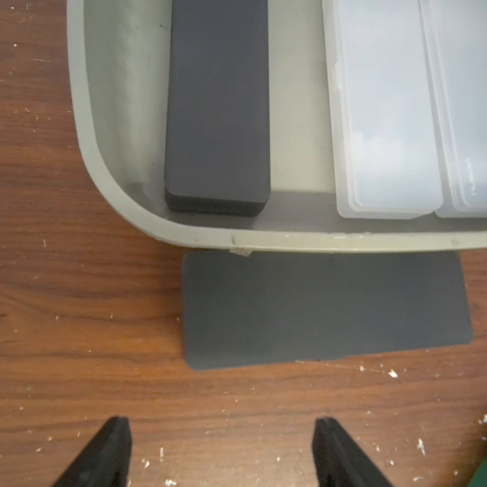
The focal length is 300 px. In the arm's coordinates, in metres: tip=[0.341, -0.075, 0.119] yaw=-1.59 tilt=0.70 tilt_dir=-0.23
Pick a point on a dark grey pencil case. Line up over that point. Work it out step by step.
Dark grey pencil case: at (325, 307)
Where the gripper would land: (197, 369)
Gap right in the image ≈ 0.083 m
Gap up in the image ≈ 0.034 m
Image right, in the arm's axes = (cos(yaw), sin(yaw)) = (cos(-1.59), sin(-1.59)) = (-0.019, -1.000)
Image up, in the arm's axes = (-sin(yaw), cos(yaw)) = (1.000, -0.019)
Move = gap right * image right + gap up * image up = 0.083 * (-0.019, -1.000) + 0.034 * (1.000, -0.019) = (0.032, -0.084) m
New position = tip + move = (0.341, -0.075) + (0.032, -0.084) = (0.373, -0.159) m
Distance to move = sqrt(0.032^2 + (-0.084)^2) = 0.090 m
Lined up before the move (within 0.02 m)? 0.090 >= 0.02, so no
